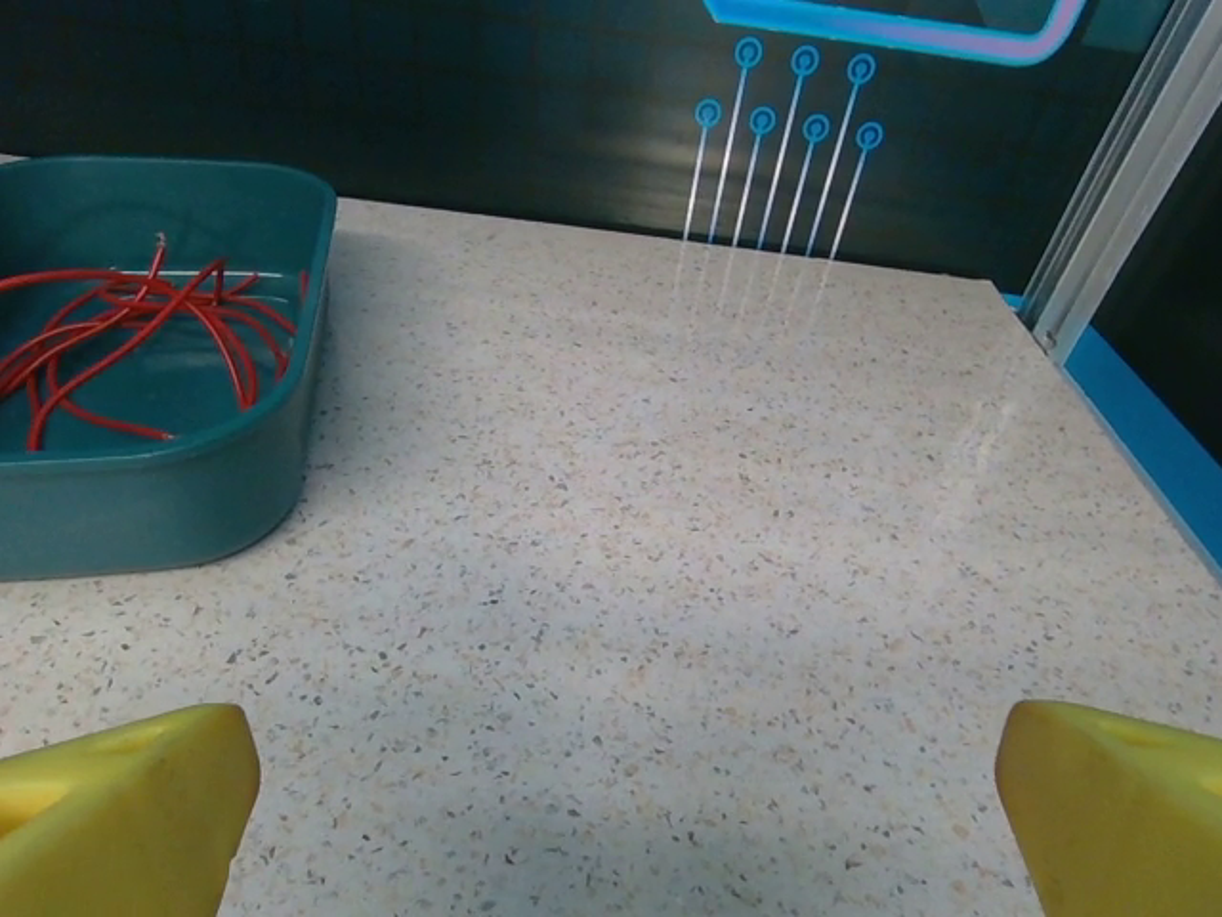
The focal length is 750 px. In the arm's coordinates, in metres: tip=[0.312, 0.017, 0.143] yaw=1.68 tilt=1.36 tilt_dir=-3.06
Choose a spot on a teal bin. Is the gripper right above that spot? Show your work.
Teal bin: pixel (107, 501)
Spot straight below the gripper: below the image
Error right in the image: about -0.149 m
Error up in the image: about 0.121 m
Image right, in the arm's axes = (cos(yaw), sin(yaw)) = (cos(1.68), sin(1.68)) = (-0.109, 0.994)
Image up, in the arm's axes = (-sin(yaw), cos(yaw)) = (-0.994, -0.109)
Move = error right * image right + error up * image up = -0.149 * (-0.109, 0.994) + 0.121 * (-0.994, -0.109) = (-0.104, -0.161) m
New position = tip + move = (0.312, 0.017) + (-0.104, -0.161) = (0.208, -0.144) m
Distance to move = sqrt((-0.104)^2 + (-0.161)^2) = 0.192 m
Lined up (within 0.02 m)? 0.192 >= 0.02, so no
